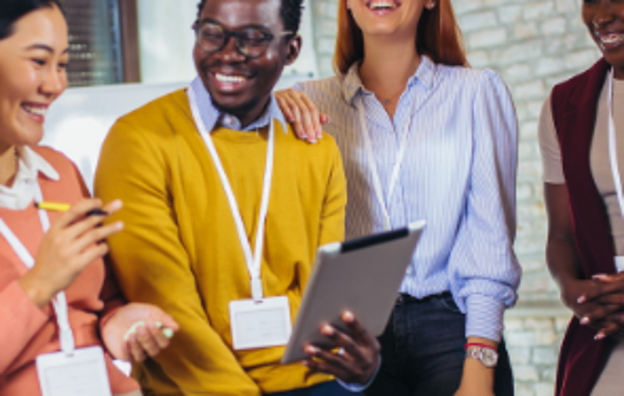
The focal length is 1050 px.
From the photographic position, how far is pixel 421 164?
2142 mm

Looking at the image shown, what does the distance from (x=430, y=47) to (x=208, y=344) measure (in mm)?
880

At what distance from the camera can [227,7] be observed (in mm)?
1822

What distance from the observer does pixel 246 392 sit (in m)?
1.72

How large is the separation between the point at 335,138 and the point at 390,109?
13 cm

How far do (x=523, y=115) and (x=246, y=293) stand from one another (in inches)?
164

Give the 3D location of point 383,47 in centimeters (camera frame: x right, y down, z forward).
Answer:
(15, -31, 222)

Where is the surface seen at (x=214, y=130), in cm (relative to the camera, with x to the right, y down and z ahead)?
(-17, -12, 186)

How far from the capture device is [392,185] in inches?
84.5

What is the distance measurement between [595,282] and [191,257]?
765mm

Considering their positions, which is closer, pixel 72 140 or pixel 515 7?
pixel 72 140

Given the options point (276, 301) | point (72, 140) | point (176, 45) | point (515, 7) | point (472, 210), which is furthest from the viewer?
point (515, 7)

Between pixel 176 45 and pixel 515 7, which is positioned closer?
pixel 176 45

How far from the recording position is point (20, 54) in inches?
59.6

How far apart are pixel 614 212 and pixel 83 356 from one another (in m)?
1.12

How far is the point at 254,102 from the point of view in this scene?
186 cm

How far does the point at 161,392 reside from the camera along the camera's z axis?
1786 millimetres

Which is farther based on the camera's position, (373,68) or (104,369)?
(373,68)

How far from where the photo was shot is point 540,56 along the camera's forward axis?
18.4 feet

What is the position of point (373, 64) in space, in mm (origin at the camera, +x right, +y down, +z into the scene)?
(130, -283, 2249)

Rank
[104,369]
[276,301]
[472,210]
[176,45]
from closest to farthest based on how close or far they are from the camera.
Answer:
[104,369], [276,301], [472,210], [176,45]

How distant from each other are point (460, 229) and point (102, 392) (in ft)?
3.02

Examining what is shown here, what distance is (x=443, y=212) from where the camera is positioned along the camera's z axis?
2.13 meters
